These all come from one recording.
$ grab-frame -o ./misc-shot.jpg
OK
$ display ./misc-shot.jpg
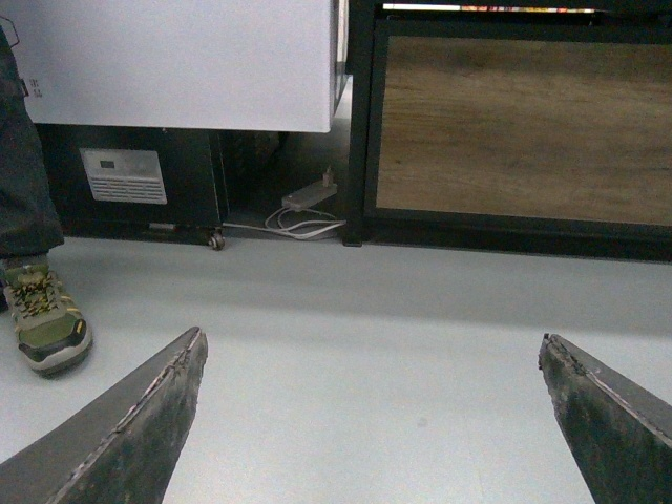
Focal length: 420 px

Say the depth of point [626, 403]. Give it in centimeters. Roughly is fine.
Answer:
7
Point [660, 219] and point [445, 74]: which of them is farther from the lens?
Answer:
point [660, 219]
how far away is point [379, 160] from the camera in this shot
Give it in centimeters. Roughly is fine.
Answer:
104
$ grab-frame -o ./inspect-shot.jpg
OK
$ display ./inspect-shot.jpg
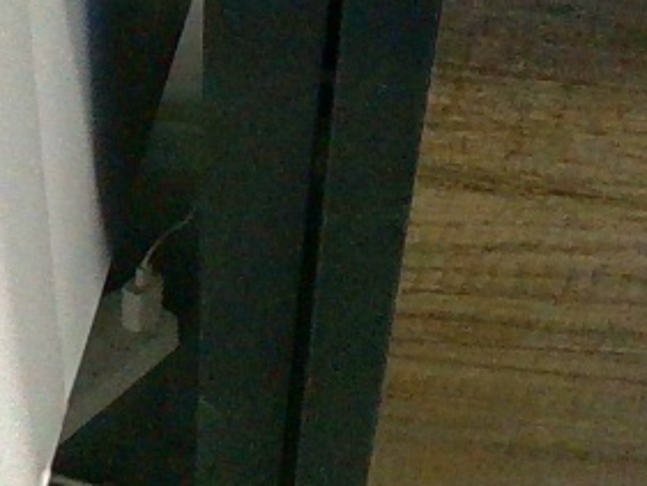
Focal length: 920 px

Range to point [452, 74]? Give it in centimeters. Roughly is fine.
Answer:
32
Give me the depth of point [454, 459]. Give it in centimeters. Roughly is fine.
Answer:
42
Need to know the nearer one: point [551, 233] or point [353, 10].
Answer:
point [353, 10]
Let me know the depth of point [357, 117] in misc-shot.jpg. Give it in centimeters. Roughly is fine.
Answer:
98
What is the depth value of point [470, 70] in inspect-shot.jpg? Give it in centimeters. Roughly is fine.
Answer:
32
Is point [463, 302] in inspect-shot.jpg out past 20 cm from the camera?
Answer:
yes
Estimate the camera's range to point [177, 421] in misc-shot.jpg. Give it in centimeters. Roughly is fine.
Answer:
9
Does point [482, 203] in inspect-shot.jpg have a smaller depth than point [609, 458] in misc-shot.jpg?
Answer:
no
